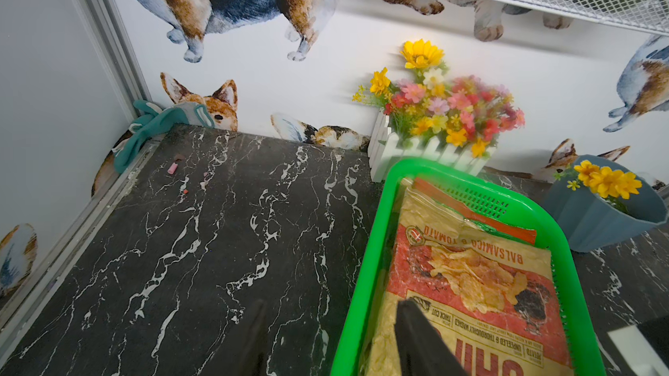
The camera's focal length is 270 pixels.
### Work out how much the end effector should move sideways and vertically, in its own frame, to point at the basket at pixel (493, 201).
right: 10.2 in and down: 6.3 in

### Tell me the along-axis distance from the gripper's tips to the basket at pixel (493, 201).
roughly 11.8 in

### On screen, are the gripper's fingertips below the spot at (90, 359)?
no

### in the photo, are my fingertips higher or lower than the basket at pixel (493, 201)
lower

